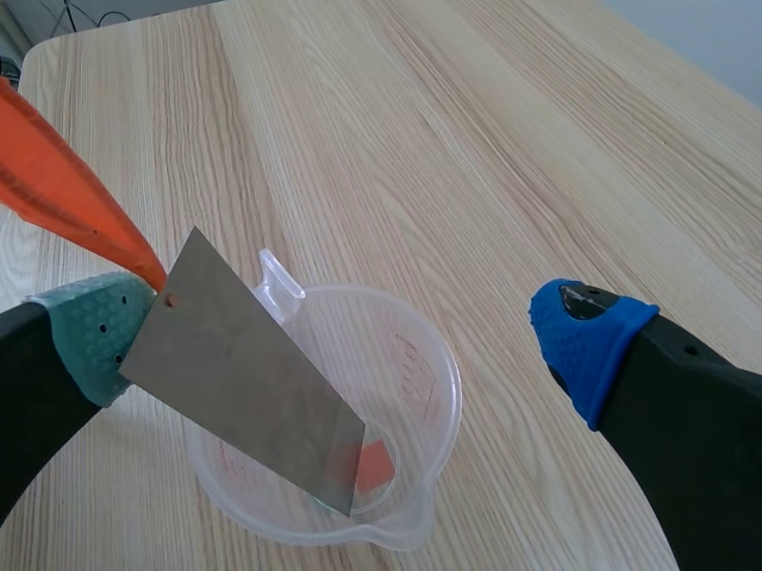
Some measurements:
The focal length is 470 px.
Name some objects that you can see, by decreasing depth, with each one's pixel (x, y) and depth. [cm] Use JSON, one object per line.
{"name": "clear plastic measuring cup", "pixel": [391, 364], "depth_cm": 26.5}
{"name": "orange block", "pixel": [375, 469], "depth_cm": 23.0}

